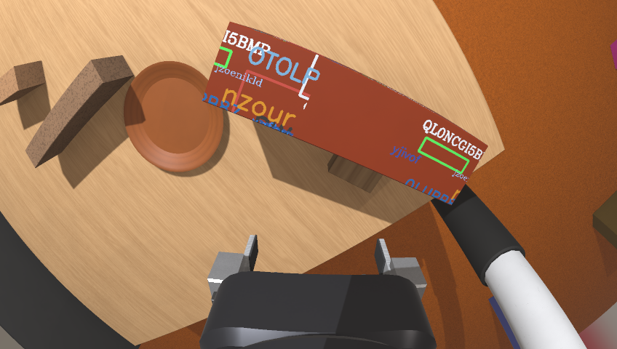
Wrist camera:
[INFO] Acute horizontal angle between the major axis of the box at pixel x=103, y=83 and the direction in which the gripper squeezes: 31 deg
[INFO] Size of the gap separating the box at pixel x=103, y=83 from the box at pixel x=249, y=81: 13.3 cm
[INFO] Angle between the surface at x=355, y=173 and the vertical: 90 deg
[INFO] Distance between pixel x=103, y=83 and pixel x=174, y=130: 10.3 cm
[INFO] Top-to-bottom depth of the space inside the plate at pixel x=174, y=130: 1.0 cm
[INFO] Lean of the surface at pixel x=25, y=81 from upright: 0 deg
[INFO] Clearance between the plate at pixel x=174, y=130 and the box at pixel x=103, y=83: 0.8 cm
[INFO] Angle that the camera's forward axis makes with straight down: 25 deg
